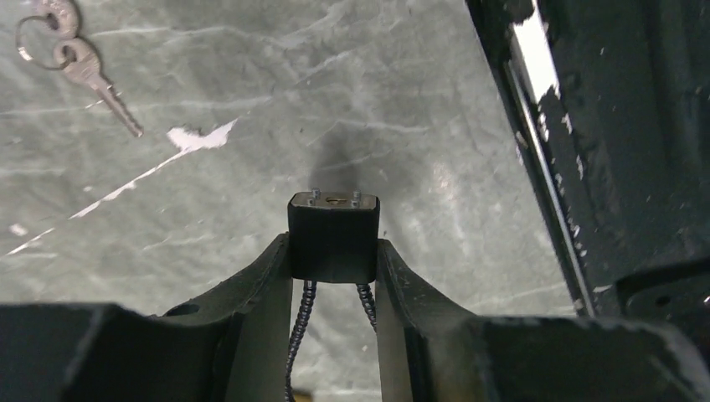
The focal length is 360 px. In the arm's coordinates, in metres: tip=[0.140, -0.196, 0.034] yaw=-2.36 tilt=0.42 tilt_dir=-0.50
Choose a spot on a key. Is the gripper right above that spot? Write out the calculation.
Key: at (74, 50)
Spot straight below the gripper: (339, 245)
Offset right in the image: about -0.113 m
Offset up in the image: about 0.072 m
Image right, in the arm's axes = (cos(yaw), sin(yaw)) = (cos(-2.36), sin(-2.36)) = (-0.710, -0.704)
Image up, in the arm's axes = (-sin(yaw), cos(yaw)) = (0.704, -0.710)
Move = offset right * image right + offset up * image up = -0.113 * (-0.710, -0.704) + 0.072 * (0.704, -0.710) = (0.131, 0.028) m
New position = tip + move = (0.140, -0.196) + (0.131, 0.028) = (0.271, -0.168) m
Distance to move = sqrt(0.131^2 + 0.028^2) = 0.134 m
Lined up (within 0.02 m)? 0.134 >= 0.02, so no
